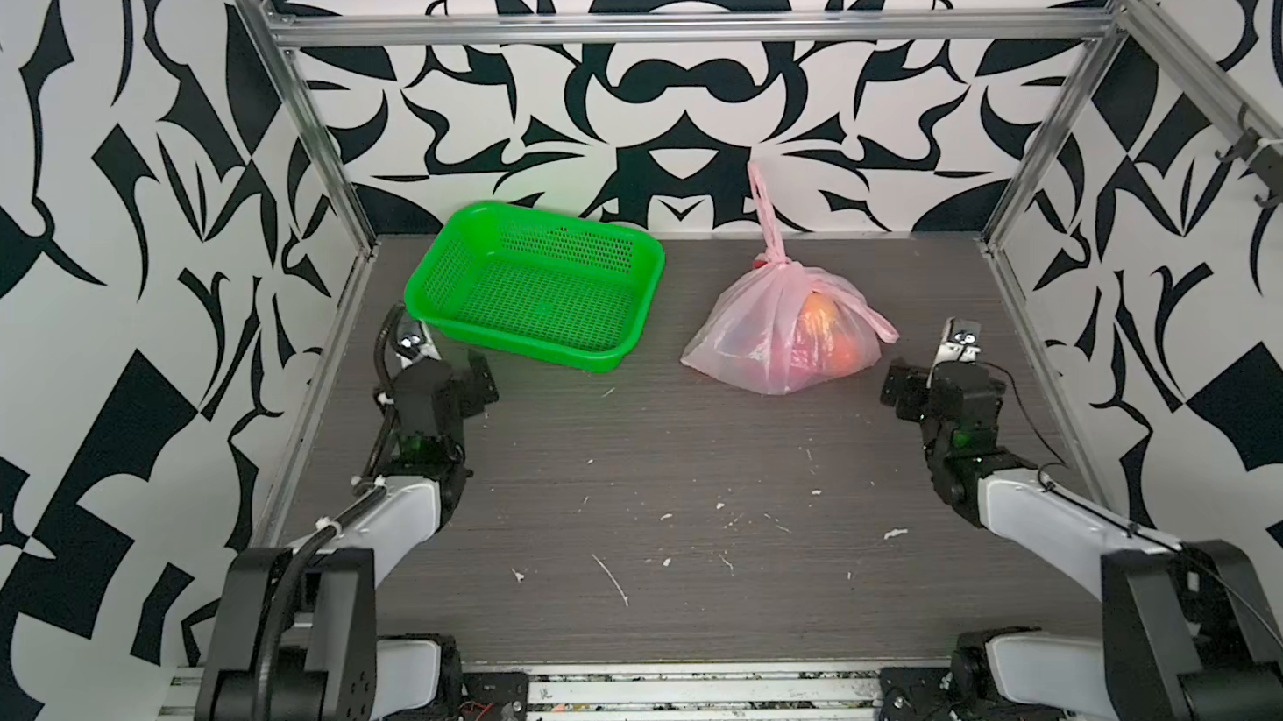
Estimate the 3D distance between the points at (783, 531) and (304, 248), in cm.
86.4
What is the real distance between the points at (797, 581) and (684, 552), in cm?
14.8
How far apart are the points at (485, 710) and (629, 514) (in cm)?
28.2
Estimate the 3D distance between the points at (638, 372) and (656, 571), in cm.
29.8
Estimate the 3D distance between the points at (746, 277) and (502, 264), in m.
0.443
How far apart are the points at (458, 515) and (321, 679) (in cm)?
27.4
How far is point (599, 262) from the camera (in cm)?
116.9
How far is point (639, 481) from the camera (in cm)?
94.2
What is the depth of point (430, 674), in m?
0.635
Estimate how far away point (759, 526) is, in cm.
89.5
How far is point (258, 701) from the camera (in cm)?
38.0
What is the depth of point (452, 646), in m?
0.696
